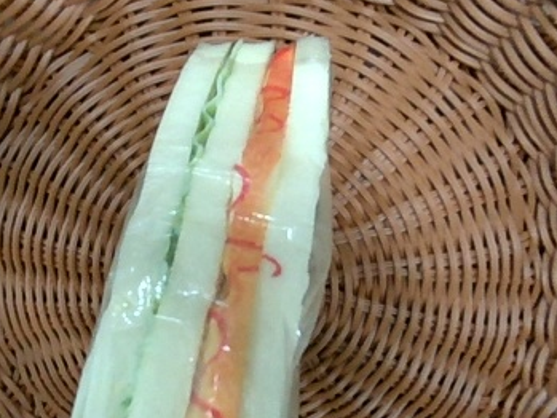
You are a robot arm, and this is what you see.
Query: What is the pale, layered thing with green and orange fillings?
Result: A wrapped sandwich
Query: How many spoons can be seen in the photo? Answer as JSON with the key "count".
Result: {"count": 0}
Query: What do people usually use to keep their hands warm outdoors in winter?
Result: Gloves or mittens
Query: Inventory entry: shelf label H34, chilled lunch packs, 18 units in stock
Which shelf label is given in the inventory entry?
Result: H34
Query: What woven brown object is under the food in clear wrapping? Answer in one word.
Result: Basket
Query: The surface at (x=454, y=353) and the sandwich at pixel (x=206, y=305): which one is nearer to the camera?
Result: The sandwich at pixel (x=206, y=305).
